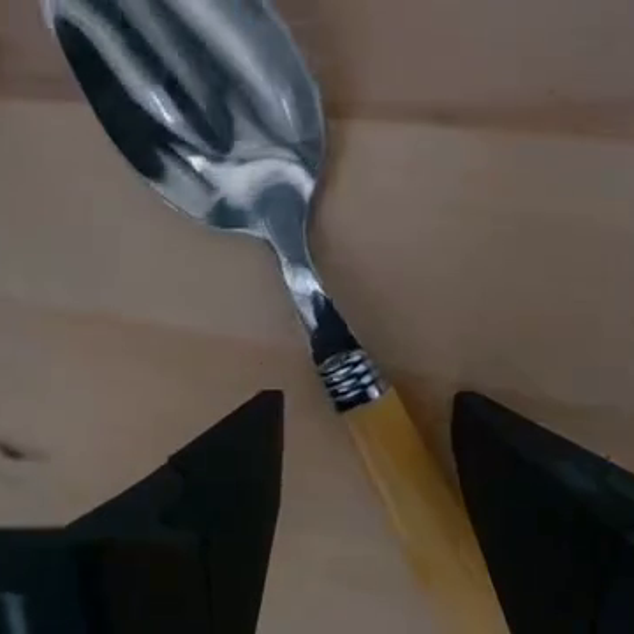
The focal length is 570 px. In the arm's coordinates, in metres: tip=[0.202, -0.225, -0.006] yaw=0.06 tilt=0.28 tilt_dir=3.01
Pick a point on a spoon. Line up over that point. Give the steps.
Spoon: pixel (266, 229)
Spot straight below the gripper: (379, 414)
Error right in the picture ≈ -0.025 m
Error up in the picture ≈ 0.035 m
Picture right, in the arm's axes = (cos(yaw), sin(yaw)) = (cos(0.06), sin(0.06)) = (0.998, 0.060)
Picture up, in the arm's axes = (-sin(yaw), cos(yaw)) = (-0.060, 0.998)
Move = error right × picture right + error up × picture up = -0.025 × (0.998, 0.060) + 0.035 × (-0.060, 0.998) = (-0.027, 0.033) m
New position = tip + move = (0.202, -0.225) + (-0.027, 0.033) = (0.175, -0.192) m
Distance to move = √((-0.027)² + 0.033²) = 0.043 m
Lined up to begin with (within 0.02 m)? 0.043 ≥ 0.02, so no
